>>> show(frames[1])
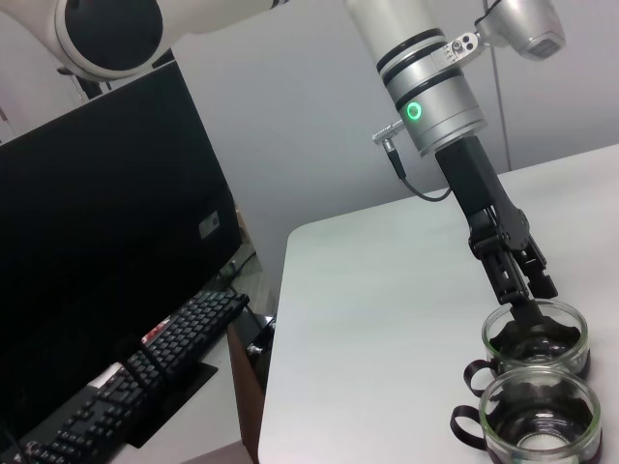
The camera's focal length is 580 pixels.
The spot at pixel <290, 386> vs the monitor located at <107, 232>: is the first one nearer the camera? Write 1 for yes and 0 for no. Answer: 1
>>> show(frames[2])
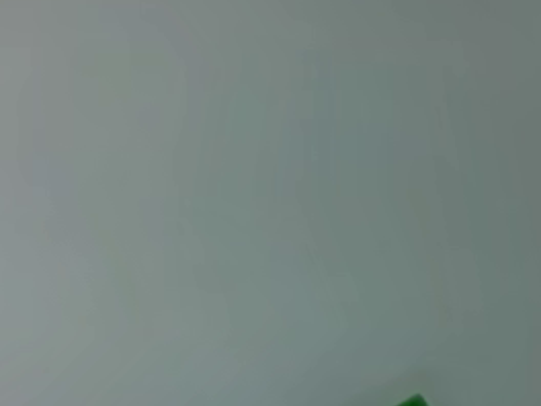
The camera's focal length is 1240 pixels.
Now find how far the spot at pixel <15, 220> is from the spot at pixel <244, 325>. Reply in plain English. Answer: A string stretched from the spot at pixel <244, 325> to the spot at pixel <15, 220> would measure 4.3 cm.
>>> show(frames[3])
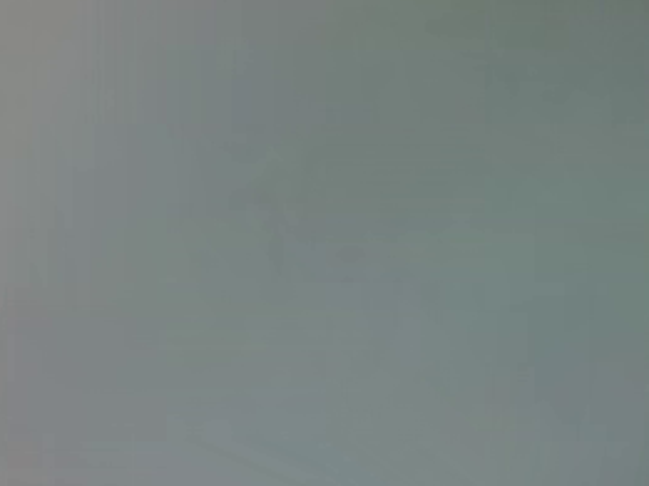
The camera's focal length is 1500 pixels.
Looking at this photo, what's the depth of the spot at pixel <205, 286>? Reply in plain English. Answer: The z-distance from the camera to the spot at pixel <205, 286> is 19.7 cm.
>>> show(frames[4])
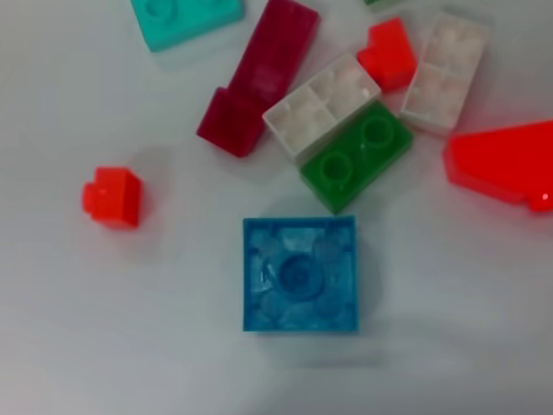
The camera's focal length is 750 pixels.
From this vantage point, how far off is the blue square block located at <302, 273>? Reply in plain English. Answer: Relative to the camera, the blue square block located at <302, 273> sits at a depth of 21.0 cm.
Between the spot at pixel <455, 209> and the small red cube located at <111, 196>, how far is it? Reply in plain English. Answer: The estimated distance from the spot at pixel <455, 209> to the small red cube located at <111, 196> is 9.9 cm.
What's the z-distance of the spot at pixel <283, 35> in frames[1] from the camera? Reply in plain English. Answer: The picture puts the spot at pixel <283, 35> in frames[1] at a depth of 77.4 cm.
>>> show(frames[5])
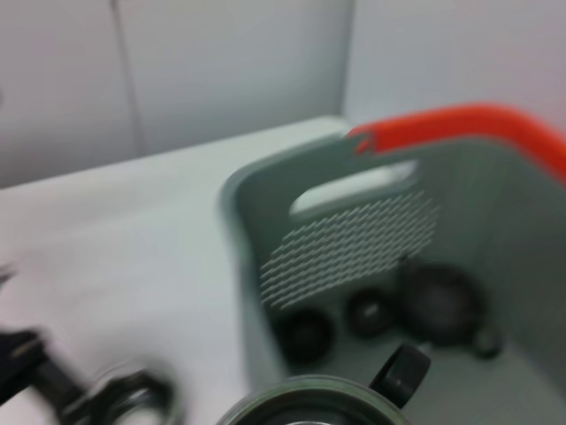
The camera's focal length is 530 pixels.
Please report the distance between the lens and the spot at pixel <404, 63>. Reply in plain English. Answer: The z-distance from the camera to the spot at pixel <404, 63> is 60.8 cm.
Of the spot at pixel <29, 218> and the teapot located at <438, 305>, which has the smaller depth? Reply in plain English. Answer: The nearer to the camera, of the spot at pixel <29, 218> and the teapot located at <438, 305>, is the teapot located at <438, 305>.
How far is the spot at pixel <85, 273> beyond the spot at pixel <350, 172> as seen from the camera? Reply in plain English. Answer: The spot at pixel <85, 273> sits deeper in the scene than the spot at pixel <350, 172>, by 13.3 cm.
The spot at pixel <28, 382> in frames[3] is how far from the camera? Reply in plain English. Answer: Along the camera's viewing axis, the spot at pixel <28, 382> in frames[3] is 20.2 cm out.
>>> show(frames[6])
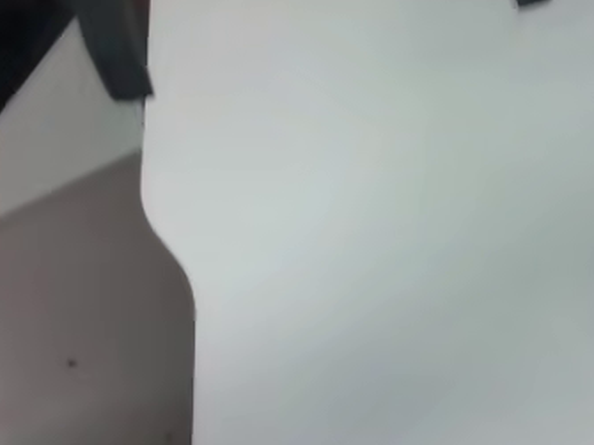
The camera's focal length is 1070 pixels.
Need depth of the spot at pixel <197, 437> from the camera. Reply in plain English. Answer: The camera sees the spot at pixel <197, 437> at a depth of 34.7 cm.
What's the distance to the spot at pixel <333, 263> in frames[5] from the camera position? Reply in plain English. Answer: The depth of the spot at pixel <333, 263> in frames[5] is 48.0 cm.
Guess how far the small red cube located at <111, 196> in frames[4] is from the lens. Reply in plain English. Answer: Seen from the camera, the small red cube located at <111, 196> in frames[4] lies at a depth of 21.3 cm.
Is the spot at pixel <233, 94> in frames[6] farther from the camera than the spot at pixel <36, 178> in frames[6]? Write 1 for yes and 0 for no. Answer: 0
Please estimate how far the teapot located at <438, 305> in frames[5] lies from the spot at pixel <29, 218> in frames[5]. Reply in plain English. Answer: The distance from the teapot located at <438, 305> in frames[5] to the spot at pixel <29, 218> in frames[5] is 45.8 cm.
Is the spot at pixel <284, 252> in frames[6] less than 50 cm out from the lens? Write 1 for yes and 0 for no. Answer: 1
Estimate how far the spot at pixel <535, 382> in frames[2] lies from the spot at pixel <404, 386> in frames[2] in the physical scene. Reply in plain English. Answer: The distance from the spot at pixel <404, 386> in frames[2] to the spot at pixel <535, 382> in frames[2] is 2.2 cm.
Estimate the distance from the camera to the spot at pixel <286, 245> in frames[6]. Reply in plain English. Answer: Along the camera's viewing axis, the spot at pixel <286, 245> in frames[6] is 37.0 cm out.
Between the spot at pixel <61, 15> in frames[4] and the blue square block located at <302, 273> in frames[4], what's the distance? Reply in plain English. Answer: Measured in 3D, the distance from the spot at pixel <61, 15> in frames[4] to the blue square block located at <302, 273> in frames[4] is 11.5 cm.
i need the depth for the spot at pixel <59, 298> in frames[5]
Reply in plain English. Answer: The z-distance from the camera to the spot at pixel <59, 298> in frames[5] is 53.2 cm.
